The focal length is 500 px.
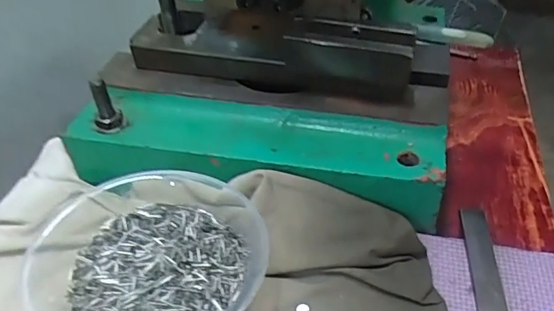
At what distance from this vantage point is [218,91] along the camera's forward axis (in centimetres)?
37.0

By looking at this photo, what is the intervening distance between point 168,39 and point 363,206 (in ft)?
0.650

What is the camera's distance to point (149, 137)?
1.151 ft

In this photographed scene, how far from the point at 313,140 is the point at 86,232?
0.165 m

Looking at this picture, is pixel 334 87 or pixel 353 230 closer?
pixel 353 230

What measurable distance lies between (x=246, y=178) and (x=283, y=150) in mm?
32

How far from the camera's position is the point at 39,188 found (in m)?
0.390

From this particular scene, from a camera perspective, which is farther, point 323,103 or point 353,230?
point 323,103

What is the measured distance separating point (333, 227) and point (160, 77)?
18.1 cm

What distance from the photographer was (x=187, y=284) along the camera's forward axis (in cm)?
28.3

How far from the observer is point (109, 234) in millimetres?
308

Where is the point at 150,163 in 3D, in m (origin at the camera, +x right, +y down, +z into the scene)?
(-0.084, 0.006, 0.354)

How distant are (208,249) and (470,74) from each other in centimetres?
35.4

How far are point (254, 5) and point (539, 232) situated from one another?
0.837ft

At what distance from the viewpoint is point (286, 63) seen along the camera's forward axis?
13.96 inches

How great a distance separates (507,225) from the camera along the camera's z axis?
0.344 m

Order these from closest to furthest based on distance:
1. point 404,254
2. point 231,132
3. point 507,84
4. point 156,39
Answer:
point 404,254
point 231,132
point 156,39
point 507,84

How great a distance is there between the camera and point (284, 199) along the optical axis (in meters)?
0.314

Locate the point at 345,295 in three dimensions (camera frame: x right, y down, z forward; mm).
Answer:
(42, 85, 291)

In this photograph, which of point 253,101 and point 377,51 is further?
point 253,101

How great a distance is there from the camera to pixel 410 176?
12.17 inches

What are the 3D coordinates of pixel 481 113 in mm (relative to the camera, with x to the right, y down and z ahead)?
(192, -40, 448)

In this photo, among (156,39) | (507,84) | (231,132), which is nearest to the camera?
(231,132)
